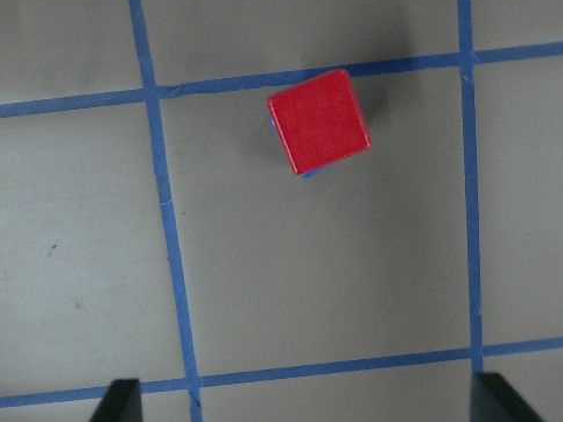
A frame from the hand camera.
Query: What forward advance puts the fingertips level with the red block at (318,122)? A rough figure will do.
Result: Still 17 cm.
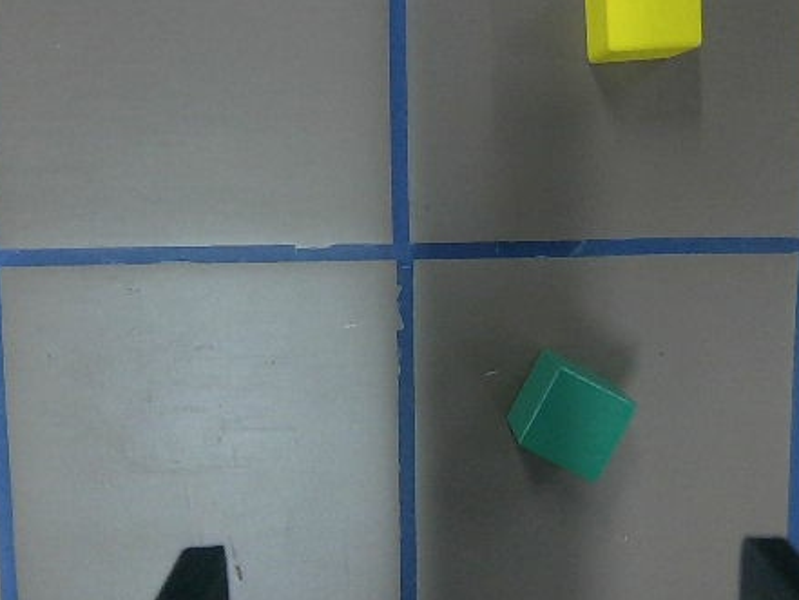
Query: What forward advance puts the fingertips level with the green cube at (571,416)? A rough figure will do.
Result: Still 29 cm.
